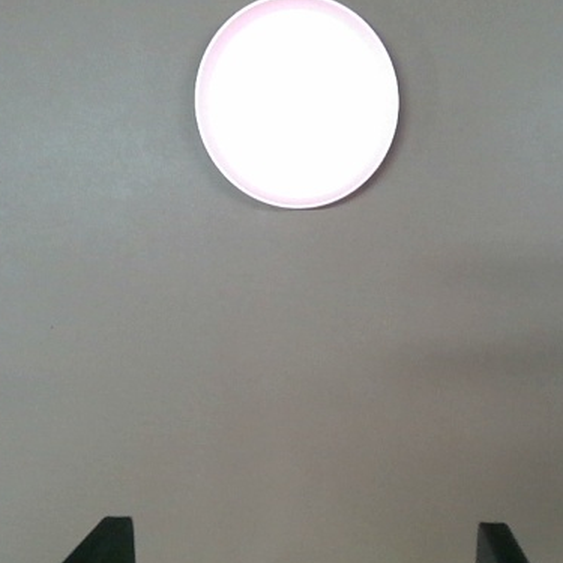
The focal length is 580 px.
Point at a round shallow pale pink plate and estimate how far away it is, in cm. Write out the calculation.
Location: (296, 90)
Endpoints: (195, 100), (398, 100)
Size in the image = 398 - 195 = 203 px
True size ~ 19.8 cm
Depth = focal length * true size / size in the image = 580 * 19.8 / 203 = 56.6 cm
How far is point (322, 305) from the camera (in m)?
0.636
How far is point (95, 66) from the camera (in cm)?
57.8
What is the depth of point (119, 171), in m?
0.602
